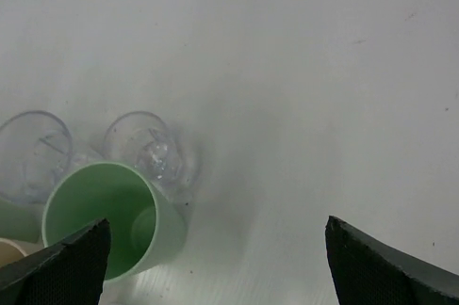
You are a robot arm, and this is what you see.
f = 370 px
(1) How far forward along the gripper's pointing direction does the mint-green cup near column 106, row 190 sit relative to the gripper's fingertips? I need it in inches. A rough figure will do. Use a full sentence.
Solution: The along-axis distance from the fingertips to the mint-green cup near column 106, row 190 works out to 4 in.
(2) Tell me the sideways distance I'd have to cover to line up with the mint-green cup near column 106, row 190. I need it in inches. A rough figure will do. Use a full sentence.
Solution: With respect to the gripper tips, the lateral displacement of the mint-green cup near column 106, row 190 is 4 in left.
